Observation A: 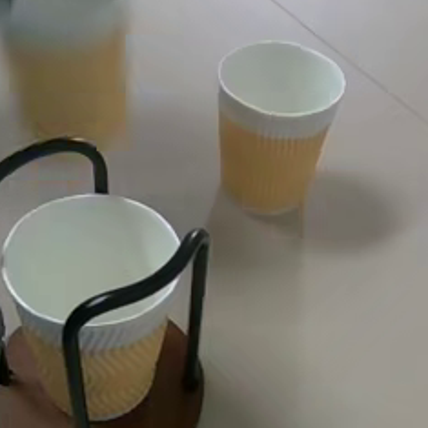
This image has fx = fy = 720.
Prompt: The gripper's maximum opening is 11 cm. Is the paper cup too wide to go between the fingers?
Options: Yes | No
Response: No

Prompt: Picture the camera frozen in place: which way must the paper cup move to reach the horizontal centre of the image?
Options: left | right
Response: left

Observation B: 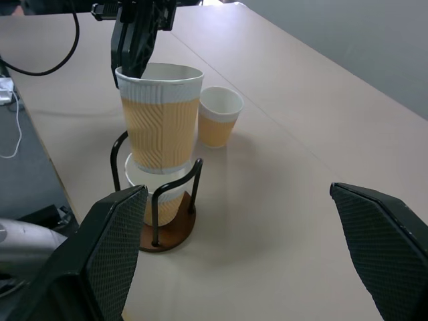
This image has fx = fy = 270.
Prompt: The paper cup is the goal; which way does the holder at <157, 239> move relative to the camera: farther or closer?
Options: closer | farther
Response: closer

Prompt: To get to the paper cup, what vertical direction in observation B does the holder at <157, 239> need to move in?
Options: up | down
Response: up

